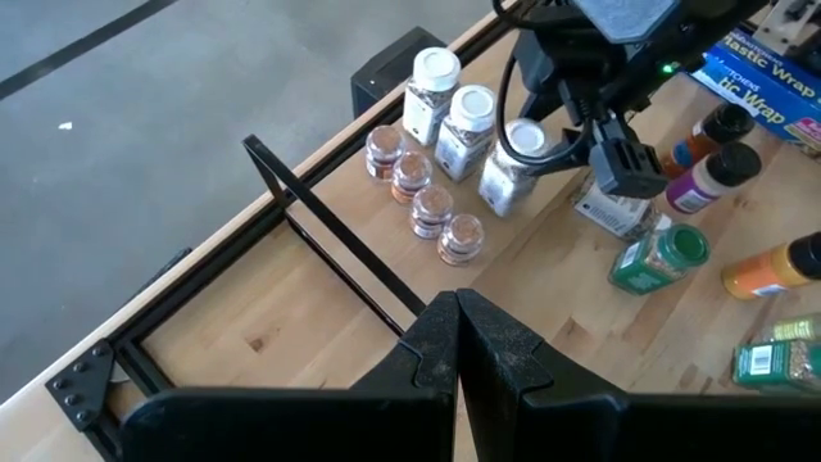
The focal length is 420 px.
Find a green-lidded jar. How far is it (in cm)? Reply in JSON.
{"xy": [657, 261], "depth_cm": 41.1}
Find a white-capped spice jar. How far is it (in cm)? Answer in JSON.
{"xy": [431, 85], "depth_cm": 40.1}
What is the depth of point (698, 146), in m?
0.496
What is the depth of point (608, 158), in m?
0.272
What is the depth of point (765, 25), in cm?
65.3
